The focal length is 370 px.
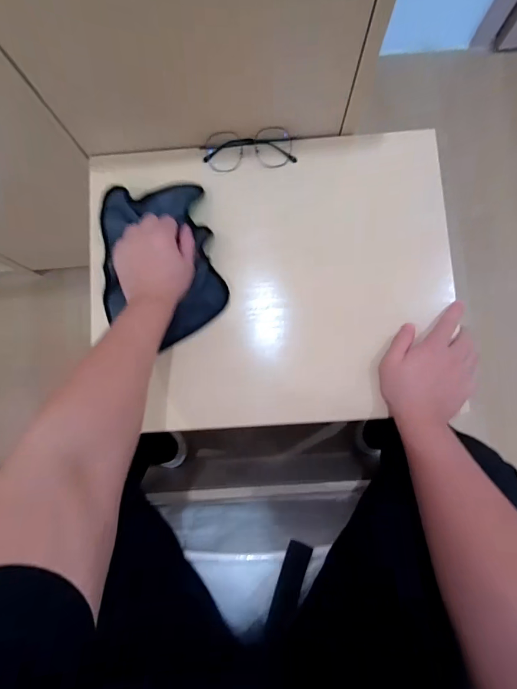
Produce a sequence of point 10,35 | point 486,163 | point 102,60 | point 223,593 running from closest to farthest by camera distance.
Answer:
point 10,35 → point 102,60 → point 223,593 → point 486,163

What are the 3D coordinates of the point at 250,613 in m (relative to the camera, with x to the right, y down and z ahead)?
(-0.010, 0.348, 0.484)

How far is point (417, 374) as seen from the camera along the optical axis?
0.452 metres

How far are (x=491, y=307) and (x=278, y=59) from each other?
1076 mm

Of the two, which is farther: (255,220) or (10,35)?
(255,220)

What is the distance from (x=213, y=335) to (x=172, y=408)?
11.4 cm

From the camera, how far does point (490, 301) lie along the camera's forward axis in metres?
1.221

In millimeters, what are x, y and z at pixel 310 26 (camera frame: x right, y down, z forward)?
(63, -382, 450)

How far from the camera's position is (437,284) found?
505 millimetres

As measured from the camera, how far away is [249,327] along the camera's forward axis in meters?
0.528

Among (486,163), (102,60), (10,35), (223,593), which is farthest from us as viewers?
(486,163)

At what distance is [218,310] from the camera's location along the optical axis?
0.515 meters

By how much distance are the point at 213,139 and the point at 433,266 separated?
350 mm

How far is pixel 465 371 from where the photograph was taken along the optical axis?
0.475 metres

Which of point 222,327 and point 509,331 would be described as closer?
point 222,327

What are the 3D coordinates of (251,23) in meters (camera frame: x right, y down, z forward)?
(-0.008, -0.384, 0.448)

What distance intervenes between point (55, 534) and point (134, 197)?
43.2cm

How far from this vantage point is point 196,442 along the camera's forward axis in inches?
38.03

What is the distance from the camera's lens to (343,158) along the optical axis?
525mm

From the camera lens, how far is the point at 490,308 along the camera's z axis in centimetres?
122.5

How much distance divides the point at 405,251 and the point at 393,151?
142 millimetres

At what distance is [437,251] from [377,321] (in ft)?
0.414
